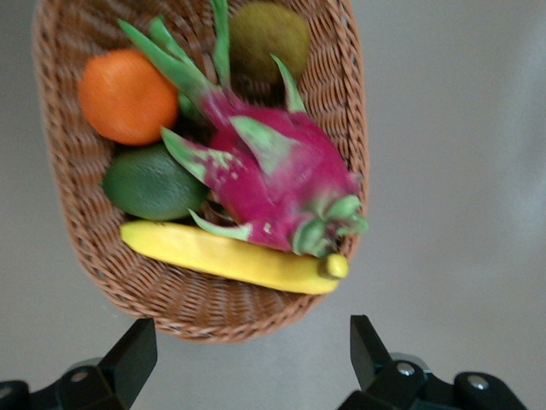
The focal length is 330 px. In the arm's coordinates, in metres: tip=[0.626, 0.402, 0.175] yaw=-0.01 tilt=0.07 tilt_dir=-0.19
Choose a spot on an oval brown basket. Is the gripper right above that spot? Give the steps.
Oval brown basket: pixel (196, 307)
Where the gripper would land: (251, 261)
Gap right in the image ≈ -0.050 m
Gap up in the image ≈ -0.045 m
Image right, in the arm's axes = (cos(yaw), sin(yaw)) = (cos(-0.01), sin(-0.01)) = (1.000, -0.010)
Image up, in the arm's axes = (-sin(yaw), cos(yaw)) = (0.010, 1.000)
Move = gap right * image right + gap up * image up = -0.050 * (1.000, -0.010) + (-0.045) * (0.010, 1.000) = (-0.050, -0.044) m
Goal = tip + move = (0.626, 0.402) + (-0.050, -0.044) = (0.576, 0.358) m
Distance to move = sqrt((-0.050)^2 + (-0.044)^2) = 0.067 m
Lined up (within 0.02 m)? 0.067 >= 0.02, so no
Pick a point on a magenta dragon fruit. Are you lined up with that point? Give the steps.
Magenta dragon fruit: pixel (275, 171)
Where the gripper would land: (251, 261)
Gap right in the image ≈ 0.017 m
Gap up in the image ≈ 0.075 m
Image right, in the arm's axes = (cos(yaw), sin(yaw)) = (cos(-0.01), sin(-0.01)) = (1.000, -0.010)
Image up, in the arm's axes = (-sin(yaw), cos(yaw)) = (0.010, 1.000)
Move = gap right * image right + gap up * image up = 0.017 * (1.000, -0.010) + 0.075 * (0.010, 1.000) = (0.018, 0.075) m
Goal = tip + move = (0.626, 0.402) + (0.018, 0.075) = (0.644, 0.477) m
Distance to move = sqrt(0.018^2 + 0.075^2) = 0.077 m
Lined up (within 0.02 m)? 0.077 >= 0.02, so no
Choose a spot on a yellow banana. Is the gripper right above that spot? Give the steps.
Yellow banana: pixel (175, 243)
Where the gripper would land: (251, 261)
Gap right in the image ≈ -0.063 m
Gap up in the image ≈ 0.014 m
Image right, in the arm's axes = (cos(yaw), sin(yaw)) = (cos(-0.01), sin(-0.01)) = (1.000, -0.010)
Image up, in the arm's axes = (-sin(yaw), cos(yaw)) = (0.010, 1.000)
Move = gap right * image right + gap up * image up = -0.063 * (1.000, -0.010) + 0.014 * (0.010, 1.000) = (-0.063, 0.015) m
Goal = tip + move = (0.626, 0.402) + (-0.063, 0.015) = (0.563, 0.417) m
Distance to move = sqrt((-0.063)^2 + 0.015^2) = 0.065 m
Lined up (within 0.02 m)? 0.065 >= 0.02, so no
